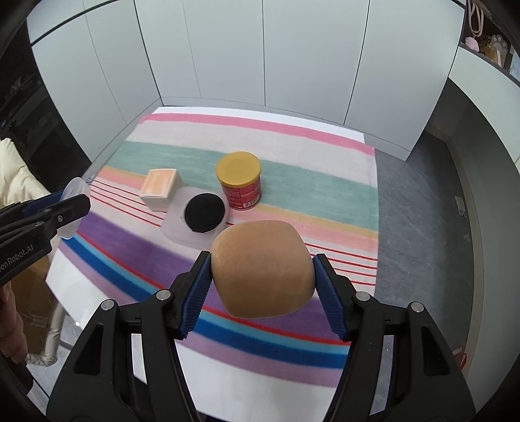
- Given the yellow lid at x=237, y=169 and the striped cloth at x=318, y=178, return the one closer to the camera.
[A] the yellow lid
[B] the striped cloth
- [A]
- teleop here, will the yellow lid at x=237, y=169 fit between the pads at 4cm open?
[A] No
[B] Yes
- [A]
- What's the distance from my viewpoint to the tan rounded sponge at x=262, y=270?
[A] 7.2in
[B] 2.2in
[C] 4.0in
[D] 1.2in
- [C]
